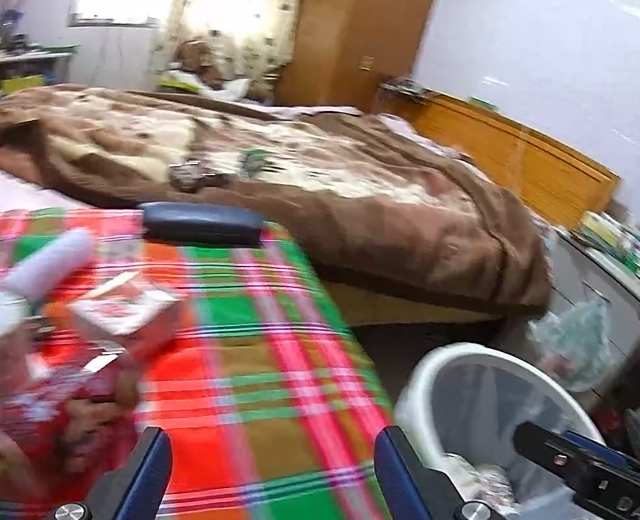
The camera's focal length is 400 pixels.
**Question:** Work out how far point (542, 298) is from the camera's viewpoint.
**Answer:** roughly 99.9 centimeters

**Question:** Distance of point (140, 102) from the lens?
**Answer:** roughly 136.1 centimeters

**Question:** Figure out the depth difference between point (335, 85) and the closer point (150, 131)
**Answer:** roughly 105.7 centimeters

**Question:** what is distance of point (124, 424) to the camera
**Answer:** roughly 20.0 centimeters

